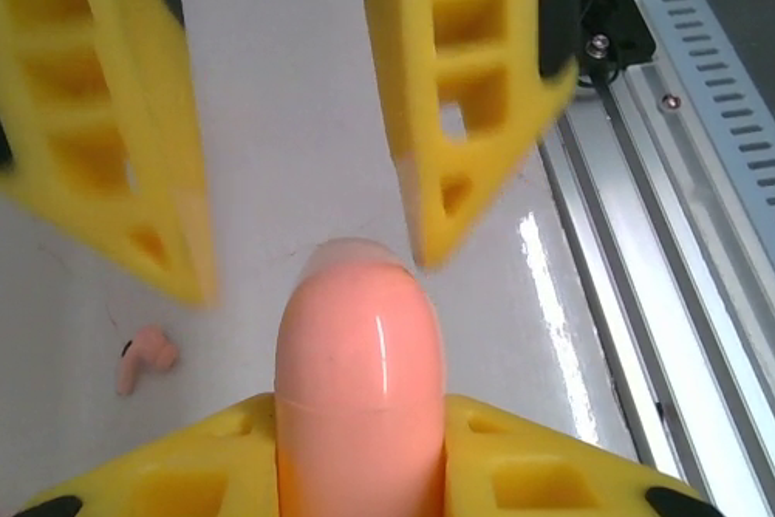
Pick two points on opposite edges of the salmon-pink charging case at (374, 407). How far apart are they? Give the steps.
Actual size ≈ 2.0 cm
Endpoints: (276, 407), (444, 407)
Size in pixels = 444 - 276 = 168 px
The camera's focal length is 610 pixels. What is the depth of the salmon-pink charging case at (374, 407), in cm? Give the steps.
Distance = focal length × actual size / size in pixels = 610 × 2.0 / 168 = 7.3 cm
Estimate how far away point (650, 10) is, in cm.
37.0
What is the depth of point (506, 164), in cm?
9.3
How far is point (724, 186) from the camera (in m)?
0.31
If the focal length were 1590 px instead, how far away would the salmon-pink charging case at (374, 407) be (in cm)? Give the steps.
Distance = focal length × actual size / size in pixels = 1590 × 2.0 / 168 = 18.9 cm
